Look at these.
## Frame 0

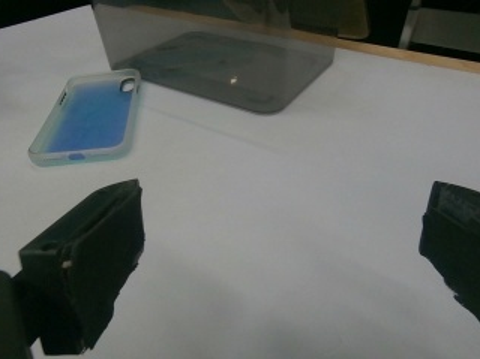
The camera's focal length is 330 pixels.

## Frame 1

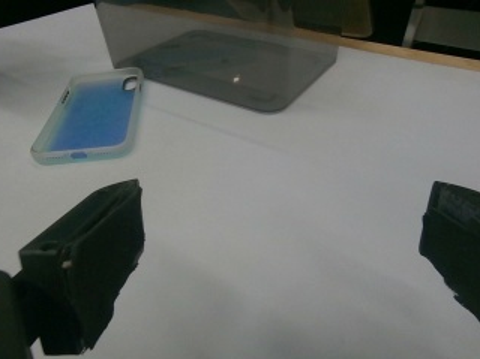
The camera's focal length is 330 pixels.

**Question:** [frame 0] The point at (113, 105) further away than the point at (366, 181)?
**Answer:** Yes.

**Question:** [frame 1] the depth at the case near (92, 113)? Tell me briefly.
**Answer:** The distance from the camera to the case near (92, 113) is 30.5 cm.

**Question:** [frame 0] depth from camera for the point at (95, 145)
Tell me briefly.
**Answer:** In camera coordinates, the point at (95, 145) has a depth of 26.8 cm.

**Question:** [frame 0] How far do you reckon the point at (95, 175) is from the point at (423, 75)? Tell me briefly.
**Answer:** The distance from the point at (95, 175) to the point at (423, 75) is 35.0 cm.

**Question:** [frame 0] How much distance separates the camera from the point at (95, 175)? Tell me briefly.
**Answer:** The point at (95, 175) appears at a camera distance of 24.1 cm.

